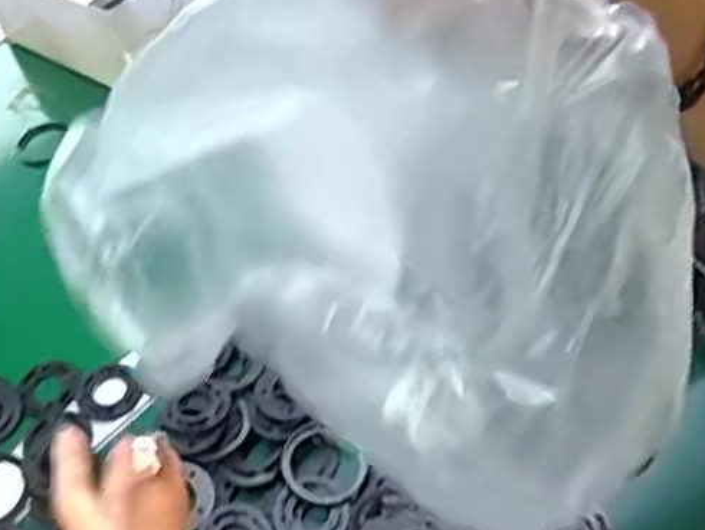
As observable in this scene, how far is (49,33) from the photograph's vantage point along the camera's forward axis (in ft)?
2.60

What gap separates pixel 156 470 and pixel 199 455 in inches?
8.22

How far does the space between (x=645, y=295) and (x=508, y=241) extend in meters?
0.05

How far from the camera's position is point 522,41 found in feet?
0.71

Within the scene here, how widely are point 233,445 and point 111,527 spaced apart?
16.2 centimetres

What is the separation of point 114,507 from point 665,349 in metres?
0.24

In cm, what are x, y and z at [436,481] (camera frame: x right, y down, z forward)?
(3.1, 8.0, 31.5)

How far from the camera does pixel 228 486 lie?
507 mm

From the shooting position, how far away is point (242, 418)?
0.53m

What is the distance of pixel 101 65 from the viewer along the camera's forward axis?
0.77 m

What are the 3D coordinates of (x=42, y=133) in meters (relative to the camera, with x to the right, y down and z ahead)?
(-0.274, -0.116, 0.757)

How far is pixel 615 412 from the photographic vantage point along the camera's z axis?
284 mm

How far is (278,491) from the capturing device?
1.645 ft

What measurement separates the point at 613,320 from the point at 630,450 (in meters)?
0.05

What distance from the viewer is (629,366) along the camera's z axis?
10.99 inches

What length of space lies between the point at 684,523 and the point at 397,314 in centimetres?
30.1

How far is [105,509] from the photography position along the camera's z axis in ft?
1.21

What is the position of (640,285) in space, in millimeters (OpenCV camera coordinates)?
(92, 7, 274)
